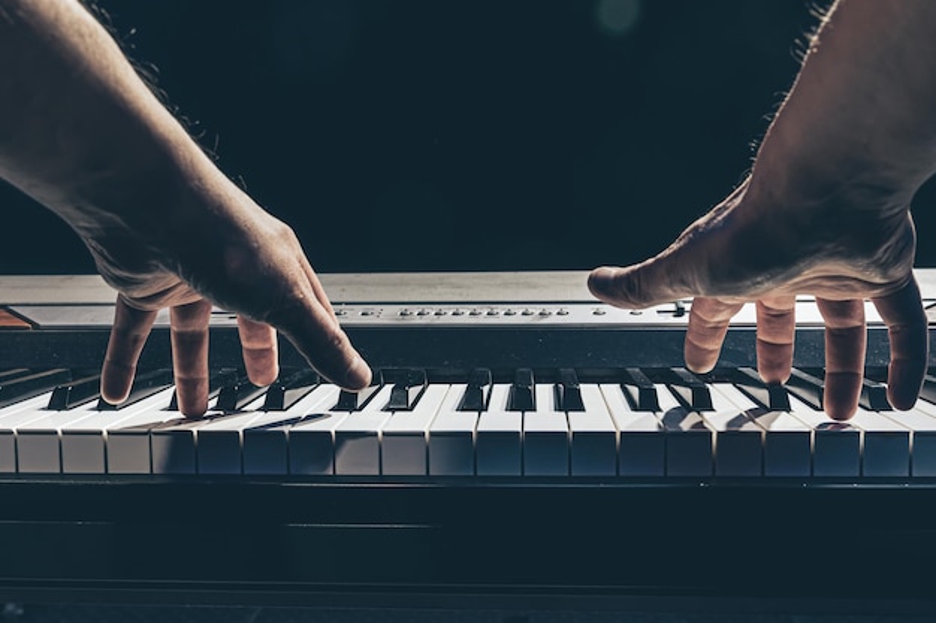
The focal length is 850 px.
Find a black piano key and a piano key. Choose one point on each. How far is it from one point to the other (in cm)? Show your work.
Black piano key: at (141, 389), depth: about 47.5 cm
Piano key: at (99, 438), depth: about 40.7 cm
Gap across the image: about 1.8 cm
Depth gap = 47.5 - 40.7 = 6.8 cm
Total distance = sqrt(gap across the image^2 + depth gap^2) = sqrt(1.8^2 + 6.8^2) = 7.0 cm
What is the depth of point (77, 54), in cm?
30.9
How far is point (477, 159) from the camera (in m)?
0.58
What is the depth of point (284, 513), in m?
0.40
